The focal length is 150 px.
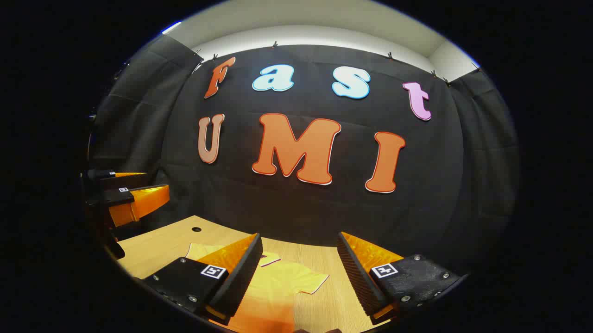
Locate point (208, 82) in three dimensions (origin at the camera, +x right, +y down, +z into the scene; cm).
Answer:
(-57.4, -64.7, 66.6)

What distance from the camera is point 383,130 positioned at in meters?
0.54

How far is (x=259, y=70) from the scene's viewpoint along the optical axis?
0.59 metres

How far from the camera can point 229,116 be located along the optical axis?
2.091 feet

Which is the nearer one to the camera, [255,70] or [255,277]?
[255,277]

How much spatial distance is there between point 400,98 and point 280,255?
3.212ft

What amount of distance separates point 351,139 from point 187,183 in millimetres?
900

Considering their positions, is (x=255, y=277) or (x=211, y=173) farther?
(x=211, y=173)

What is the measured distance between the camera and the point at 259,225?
2.229 feet

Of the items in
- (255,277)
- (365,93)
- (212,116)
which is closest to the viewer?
(255,277)

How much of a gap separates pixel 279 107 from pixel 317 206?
523mm

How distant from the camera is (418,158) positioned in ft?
1.73

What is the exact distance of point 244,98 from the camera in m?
0.62

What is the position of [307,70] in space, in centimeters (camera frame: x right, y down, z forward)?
(4.9, -54.4, 55.8)

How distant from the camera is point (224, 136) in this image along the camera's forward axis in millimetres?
651

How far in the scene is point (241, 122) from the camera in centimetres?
63.0

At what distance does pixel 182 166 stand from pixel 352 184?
901 mm

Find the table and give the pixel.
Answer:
(157, 247)

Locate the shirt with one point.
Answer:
(282, 286)
